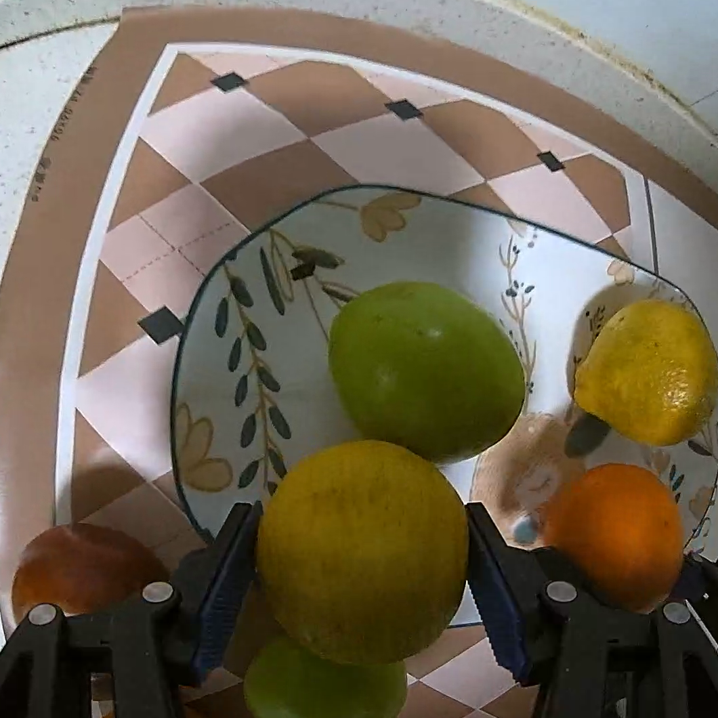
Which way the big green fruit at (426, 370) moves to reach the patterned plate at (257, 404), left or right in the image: left.
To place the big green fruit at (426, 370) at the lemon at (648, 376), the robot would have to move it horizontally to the right in the image.
